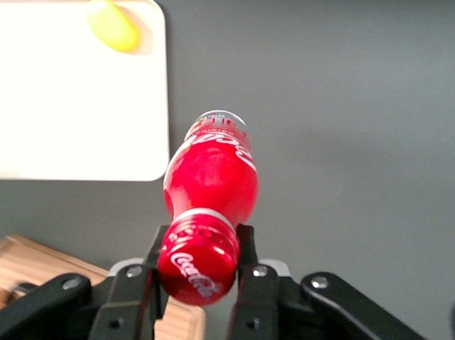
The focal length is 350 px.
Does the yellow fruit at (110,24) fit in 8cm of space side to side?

Yep.

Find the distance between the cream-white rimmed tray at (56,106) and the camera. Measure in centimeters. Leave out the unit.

50

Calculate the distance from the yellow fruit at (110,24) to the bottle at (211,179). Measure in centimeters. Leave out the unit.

35

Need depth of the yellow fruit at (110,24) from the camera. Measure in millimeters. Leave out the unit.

438

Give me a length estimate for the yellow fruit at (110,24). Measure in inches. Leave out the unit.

3

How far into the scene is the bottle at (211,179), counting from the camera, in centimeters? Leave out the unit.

16

